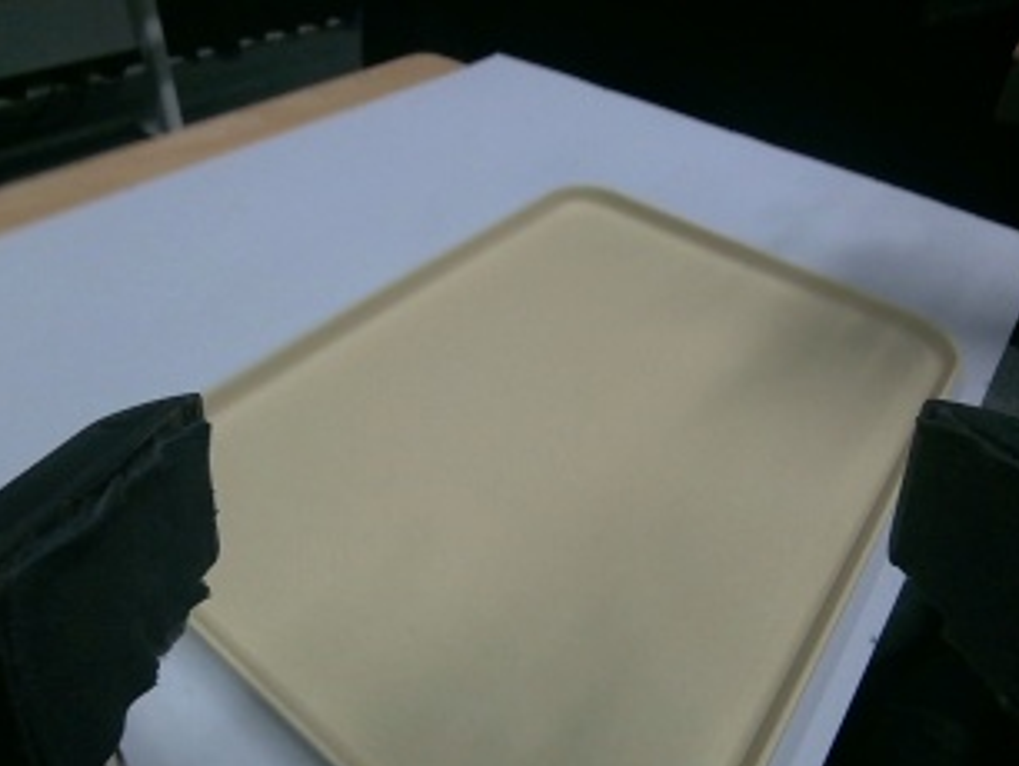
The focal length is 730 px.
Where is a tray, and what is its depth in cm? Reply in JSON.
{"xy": [581, 434], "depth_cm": 33.9}
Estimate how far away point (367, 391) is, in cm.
35.0
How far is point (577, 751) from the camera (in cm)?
23.4
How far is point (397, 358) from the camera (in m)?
0.37
